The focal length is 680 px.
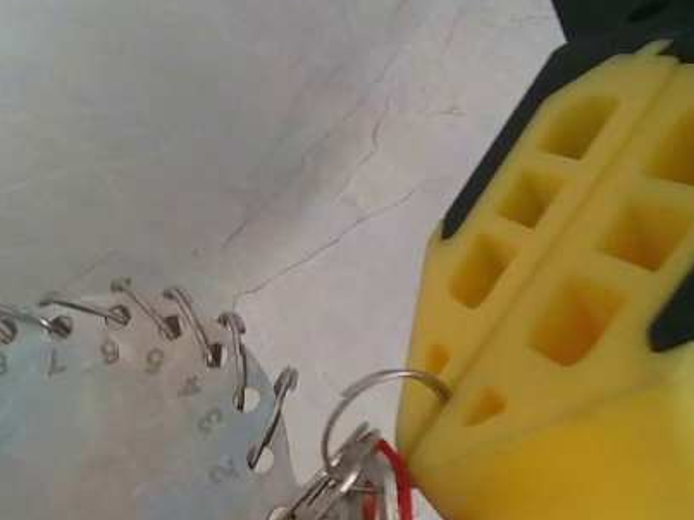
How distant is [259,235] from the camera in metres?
0.211

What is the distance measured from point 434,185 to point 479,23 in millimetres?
113

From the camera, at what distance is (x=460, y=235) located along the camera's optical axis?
10.1 cm

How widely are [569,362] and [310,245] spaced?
0.478ft

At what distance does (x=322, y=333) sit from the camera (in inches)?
8.16

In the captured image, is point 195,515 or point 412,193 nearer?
point 195,515

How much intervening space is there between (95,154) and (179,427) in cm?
8.1

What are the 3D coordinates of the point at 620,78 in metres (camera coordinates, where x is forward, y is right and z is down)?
(0.091, 0.036, -0.024)

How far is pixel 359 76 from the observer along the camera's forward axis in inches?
10.59

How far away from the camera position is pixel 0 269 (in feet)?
0.542

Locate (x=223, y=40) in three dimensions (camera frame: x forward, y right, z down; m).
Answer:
(0.238, -0.043, -0.076)

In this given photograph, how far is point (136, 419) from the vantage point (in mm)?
167

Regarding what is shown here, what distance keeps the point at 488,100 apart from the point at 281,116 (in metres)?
0.115

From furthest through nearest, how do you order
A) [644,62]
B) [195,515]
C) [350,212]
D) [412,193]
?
[412,193] → [350,212] → [195,515] → [644,62]

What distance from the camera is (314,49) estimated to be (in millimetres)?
261

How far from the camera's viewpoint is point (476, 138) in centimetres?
29.3

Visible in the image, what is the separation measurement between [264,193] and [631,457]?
0.164m

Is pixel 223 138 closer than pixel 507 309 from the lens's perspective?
No

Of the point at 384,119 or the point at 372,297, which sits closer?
the point at 372,297

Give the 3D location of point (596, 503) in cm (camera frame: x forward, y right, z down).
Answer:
(7.7, 2.9, 2.8)

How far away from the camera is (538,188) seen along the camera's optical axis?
0.317 feet

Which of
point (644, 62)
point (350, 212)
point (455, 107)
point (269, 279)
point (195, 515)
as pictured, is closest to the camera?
point (644, 62)

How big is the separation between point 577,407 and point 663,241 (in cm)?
2.2
